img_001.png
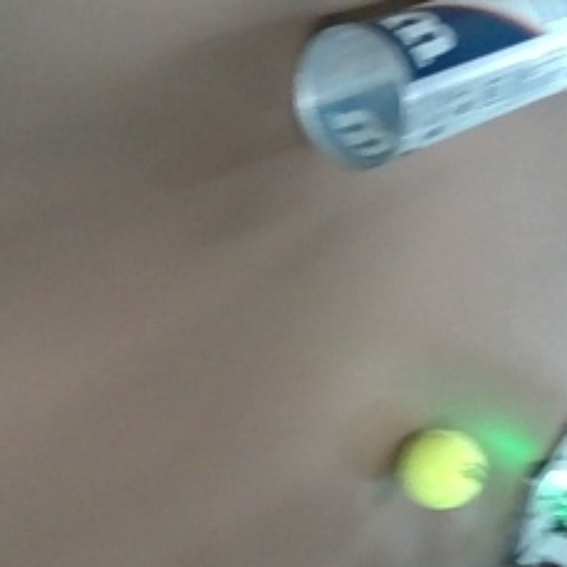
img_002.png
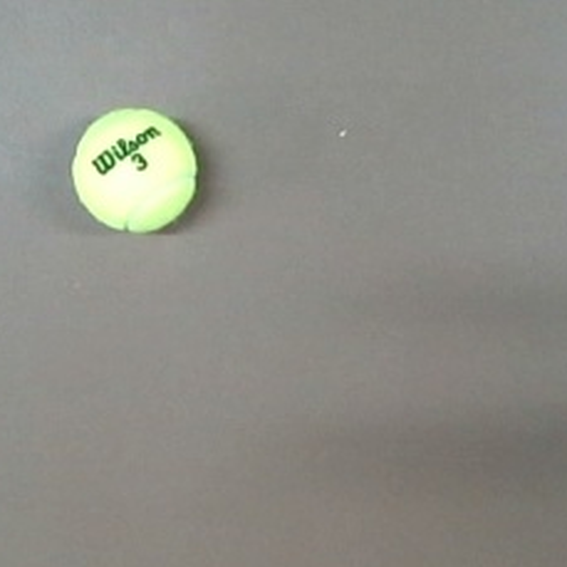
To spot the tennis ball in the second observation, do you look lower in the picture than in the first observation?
No.
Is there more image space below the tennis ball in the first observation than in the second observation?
No.
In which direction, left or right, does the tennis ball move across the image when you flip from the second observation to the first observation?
Right.
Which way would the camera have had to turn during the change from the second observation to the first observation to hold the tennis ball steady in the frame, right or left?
Right.
